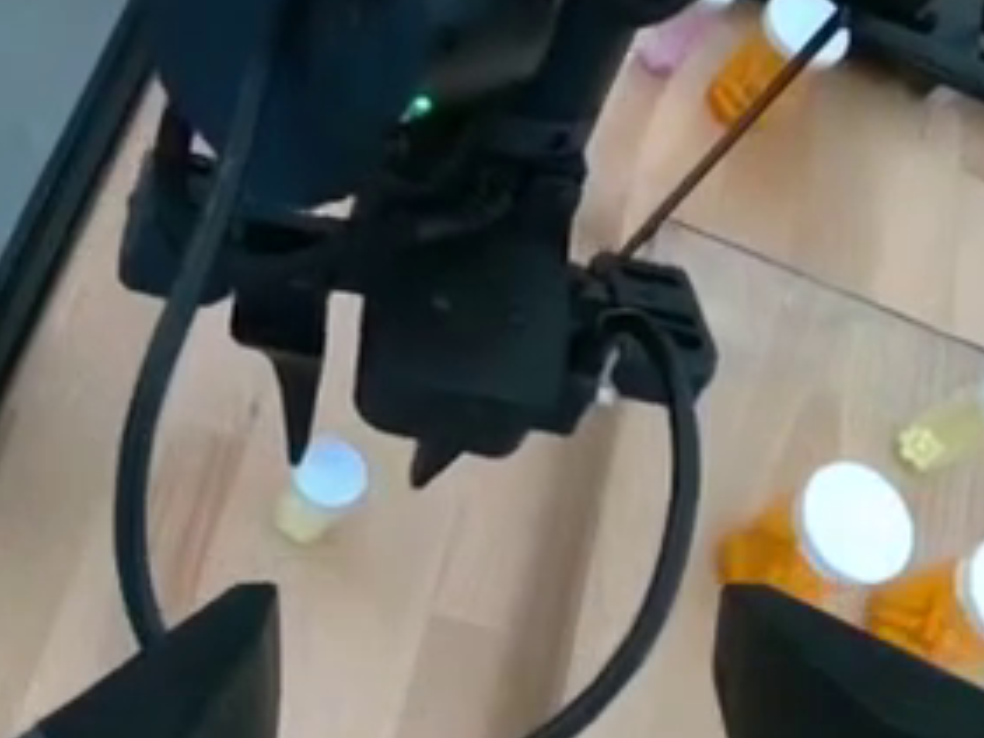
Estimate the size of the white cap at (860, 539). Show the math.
True span ≈ 4.4 cm
Endpoints: (826, 471), (883, 584)
Span in the image = √((883 − 826)² + (584 − 471)²) = 127 px
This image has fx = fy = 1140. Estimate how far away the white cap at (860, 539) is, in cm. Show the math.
Distance = focal length × true span / span in the image = 1140 × 4.4 / 127 = 39.5 cm
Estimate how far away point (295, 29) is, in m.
0.229
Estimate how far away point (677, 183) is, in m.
0.589
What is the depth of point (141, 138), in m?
0.520
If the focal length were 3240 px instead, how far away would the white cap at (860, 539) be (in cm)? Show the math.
Distance = focal length × true span / span in the image = 3240 × 4.4 / 127 = 112.3 cm
